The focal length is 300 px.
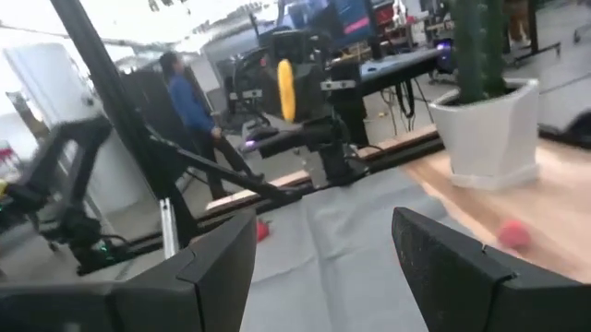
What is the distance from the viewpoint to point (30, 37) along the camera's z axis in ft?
10.03

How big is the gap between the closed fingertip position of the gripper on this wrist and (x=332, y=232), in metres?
0.40

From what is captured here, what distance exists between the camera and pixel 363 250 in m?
0.43

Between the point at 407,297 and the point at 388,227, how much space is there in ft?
0.45

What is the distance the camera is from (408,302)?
32.8 cm

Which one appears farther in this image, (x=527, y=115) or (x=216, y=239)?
(x=527, y=115)

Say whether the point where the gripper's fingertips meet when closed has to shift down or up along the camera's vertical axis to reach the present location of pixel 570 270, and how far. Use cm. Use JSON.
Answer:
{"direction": "down", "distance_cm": 8.5}

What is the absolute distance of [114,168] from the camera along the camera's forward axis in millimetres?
3555

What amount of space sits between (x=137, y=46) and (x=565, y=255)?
4665 millimetres

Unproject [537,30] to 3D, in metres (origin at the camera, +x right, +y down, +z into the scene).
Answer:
(3.382, -1.916, 4.152)

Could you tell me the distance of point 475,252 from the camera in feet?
0.23

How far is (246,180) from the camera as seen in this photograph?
2.110ft

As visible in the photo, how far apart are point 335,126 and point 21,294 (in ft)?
1.90

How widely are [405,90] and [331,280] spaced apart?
1.19 metres

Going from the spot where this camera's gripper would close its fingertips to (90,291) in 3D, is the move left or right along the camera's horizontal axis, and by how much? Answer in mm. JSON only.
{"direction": "left", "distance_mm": 35}

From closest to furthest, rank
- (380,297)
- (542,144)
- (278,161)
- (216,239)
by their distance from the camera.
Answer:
(216,239) → (380,297) → (542,144) → (278,161)

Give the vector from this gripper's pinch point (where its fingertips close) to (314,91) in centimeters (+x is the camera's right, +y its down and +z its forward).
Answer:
(1.3, -11.7, 28.2)

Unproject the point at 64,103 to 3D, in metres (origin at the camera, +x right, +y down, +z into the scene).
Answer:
(-2.591, -0.713, 3.309)

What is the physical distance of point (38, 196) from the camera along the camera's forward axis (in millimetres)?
589

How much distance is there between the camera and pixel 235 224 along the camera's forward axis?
0.09 m

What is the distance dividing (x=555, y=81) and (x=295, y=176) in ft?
11.55

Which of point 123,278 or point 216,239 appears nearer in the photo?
point 216,239

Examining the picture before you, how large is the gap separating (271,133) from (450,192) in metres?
0.65

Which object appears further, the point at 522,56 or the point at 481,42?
the point at 522,56

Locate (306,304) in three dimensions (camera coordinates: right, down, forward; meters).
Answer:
(0.012, 0.172, 0.374)

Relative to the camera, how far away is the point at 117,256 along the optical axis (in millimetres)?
685

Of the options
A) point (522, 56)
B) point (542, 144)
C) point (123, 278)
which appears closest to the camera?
point (542, 144)
